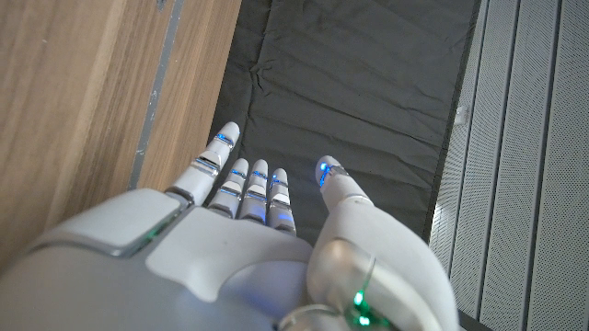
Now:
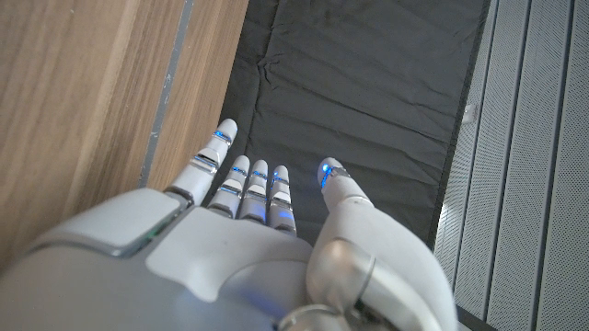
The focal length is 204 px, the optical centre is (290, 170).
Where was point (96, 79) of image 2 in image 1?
[73, 106]
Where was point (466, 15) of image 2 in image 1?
[456, 20]
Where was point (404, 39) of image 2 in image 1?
[396, 44]
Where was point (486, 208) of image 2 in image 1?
[478, 210]
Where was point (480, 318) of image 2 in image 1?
[474, 317]
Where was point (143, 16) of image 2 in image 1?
[124, 36]
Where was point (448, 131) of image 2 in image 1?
[440, 135]
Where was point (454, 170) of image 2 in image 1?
[446, 174]
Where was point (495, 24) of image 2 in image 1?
[485, 27]
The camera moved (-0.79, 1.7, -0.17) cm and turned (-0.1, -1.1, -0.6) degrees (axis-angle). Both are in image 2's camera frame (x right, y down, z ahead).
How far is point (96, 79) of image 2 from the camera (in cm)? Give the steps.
Match in image 1: (73, 106)
Lens distortion: small, but non-square pixels can throw off triangulation
Depth ≈ 14.2 cm
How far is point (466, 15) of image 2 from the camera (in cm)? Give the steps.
Match in image 1: (456, 20)
Lens distortion: small, but non-square pixels can throw off triangulation
Depth ≈ 78.4 cm
